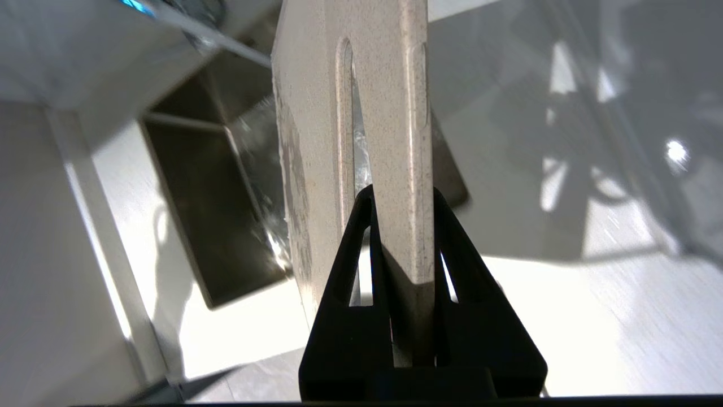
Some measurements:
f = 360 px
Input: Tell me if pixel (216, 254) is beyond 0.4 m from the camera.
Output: Yes.
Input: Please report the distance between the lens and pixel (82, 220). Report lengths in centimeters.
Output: 75.2 cm.
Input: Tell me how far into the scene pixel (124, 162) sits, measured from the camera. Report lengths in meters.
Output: 0.740 m.
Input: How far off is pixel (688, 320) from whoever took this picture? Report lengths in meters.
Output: 0.380 m.
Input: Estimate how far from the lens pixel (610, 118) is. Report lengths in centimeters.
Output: 39.2 cm.
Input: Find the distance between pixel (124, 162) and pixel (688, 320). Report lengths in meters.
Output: 0.943 m.
